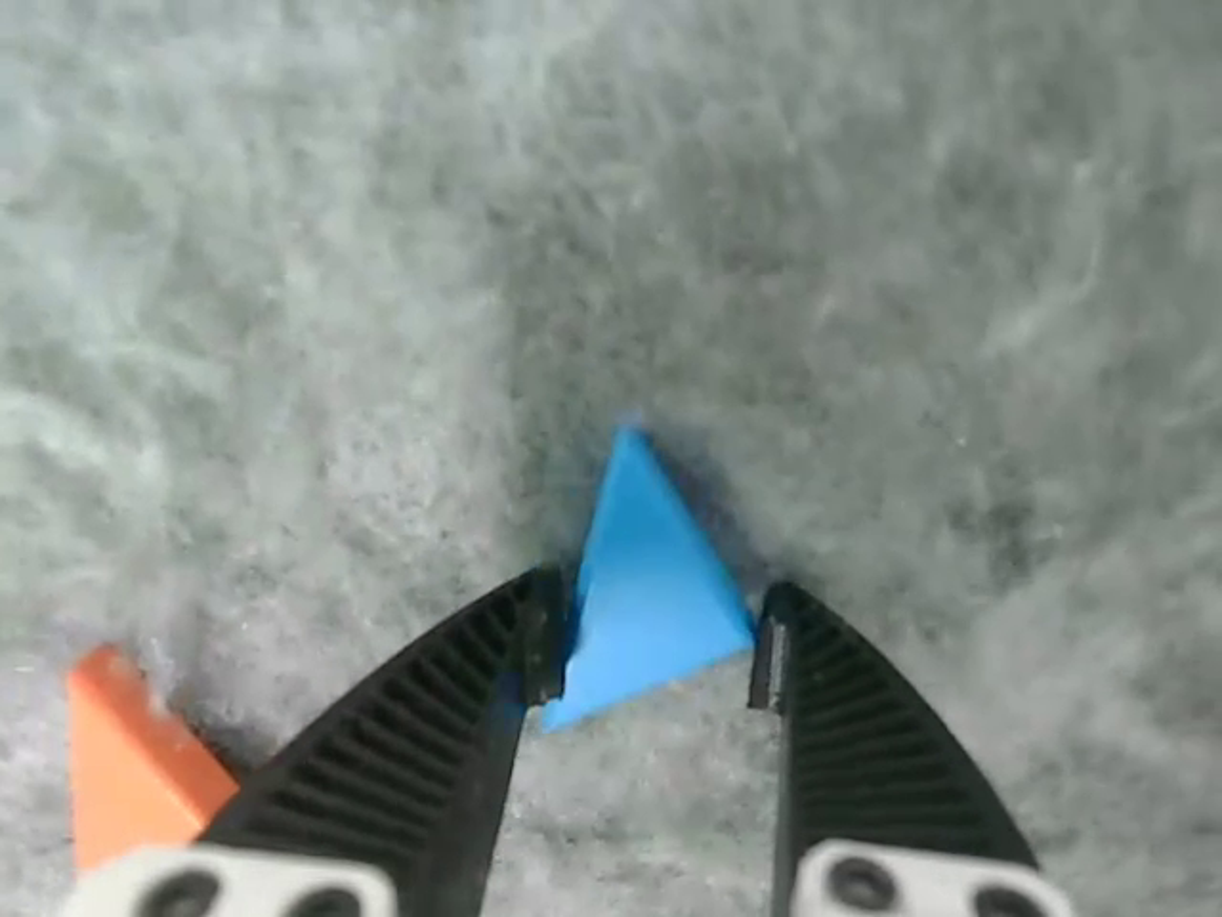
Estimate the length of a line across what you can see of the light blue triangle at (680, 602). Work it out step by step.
Physical size ≈ 2.3 cm
Edge pixels: (579, 577), (749, 620)
Apparent size = √((749 − 579)² + (620 − 577)²) = 175 px
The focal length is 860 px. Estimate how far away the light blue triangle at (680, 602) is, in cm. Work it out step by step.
Depth = focal length × physical size / apparent size = 860 × 2.3 / 175 = 11.3 cm
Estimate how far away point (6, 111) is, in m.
0.095
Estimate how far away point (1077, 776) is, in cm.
13.0
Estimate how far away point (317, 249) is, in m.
0.100
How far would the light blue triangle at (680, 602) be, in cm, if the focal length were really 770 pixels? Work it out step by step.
Depth = focal length × physical size / apparent size = 770 × 2.3 / 175 = 10.1 cm
